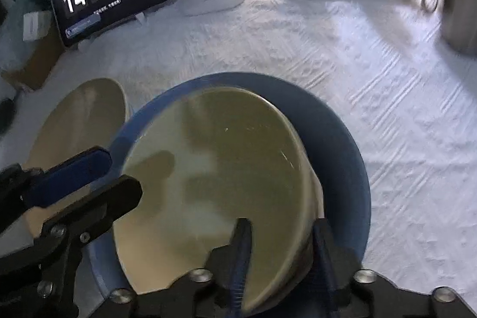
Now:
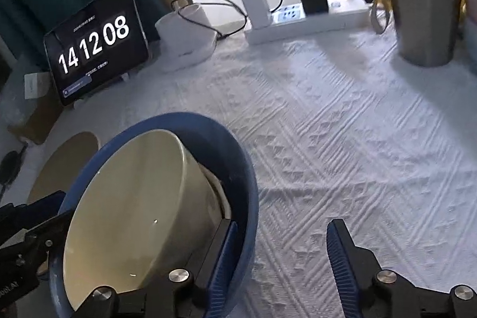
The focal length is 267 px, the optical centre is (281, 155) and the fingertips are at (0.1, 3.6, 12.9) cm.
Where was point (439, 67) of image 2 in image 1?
[476, 58]
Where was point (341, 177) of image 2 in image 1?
[394, 152]
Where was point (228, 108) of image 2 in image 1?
[270, 63]
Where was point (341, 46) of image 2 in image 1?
[385, 17]
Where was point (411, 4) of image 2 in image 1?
[467, 0]
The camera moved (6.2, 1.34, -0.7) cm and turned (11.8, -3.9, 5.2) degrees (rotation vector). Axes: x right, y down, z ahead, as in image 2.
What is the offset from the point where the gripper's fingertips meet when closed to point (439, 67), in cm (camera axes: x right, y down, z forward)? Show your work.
Match in image 1: (476, 58)
Lens distortion: too large to triangulate
Depth by eye ~ 25.2 cm
Right of the camera ~ 17.9 cm
Down from the camera ~ -10.0 cm
Offset = (right, down, depth) - fingertips = (17.9, -10.0, 25.2) - (0.1, 3.6, 12.9) = (17.8, -13.6, 12.3) cm
Would the fingertips close on that exact spot? no
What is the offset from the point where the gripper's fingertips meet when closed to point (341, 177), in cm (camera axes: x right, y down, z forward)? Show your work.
Match in image 1: (394, 152)
Lens distortion: too large to triangulate
Depth by eye ~ 20.6 cm
Right of the camera ~ 4.8 cm
Down from the camera ~ 1.7 cm
Offset = (right, down, depth) - fingertips = (4.8, 1.7, 20.6) - (0.1, 3.6, 12.9) = (4.7, -1.9, 7.7) cm
Would the fingertips close on that exact spot? no
